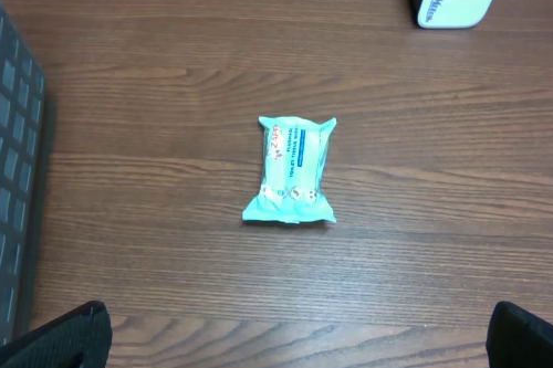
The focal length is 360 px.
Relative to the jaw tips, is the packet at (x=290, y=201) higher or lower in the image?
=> Higher.
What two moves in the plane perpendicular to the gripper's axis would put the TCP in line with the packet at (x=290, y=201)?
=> Left 0.2 cm, then down 8.3 cm.
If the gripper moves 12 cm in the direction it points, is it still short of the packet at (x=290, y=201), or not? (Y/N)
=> Y.
